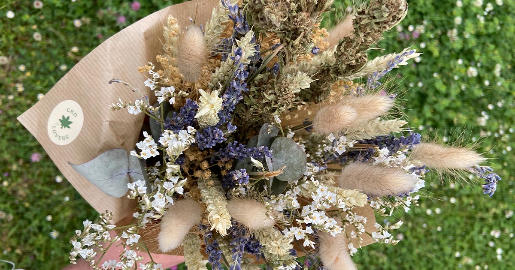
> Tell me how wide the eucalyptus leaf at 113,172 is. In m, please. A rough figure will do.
~0.03 m
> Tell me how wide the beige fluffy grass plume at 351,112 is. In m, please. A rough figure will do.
~0.02 m
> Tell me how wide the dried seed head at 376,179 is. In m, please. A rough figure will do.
~0.02 m
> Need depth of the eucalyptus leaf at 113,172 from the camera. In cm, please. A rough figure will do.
~26 cm
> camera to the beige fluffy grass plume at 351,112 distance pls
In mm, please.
~235 mm
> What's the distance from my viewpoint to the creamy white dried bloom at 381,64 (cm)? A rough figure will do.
~26 cm
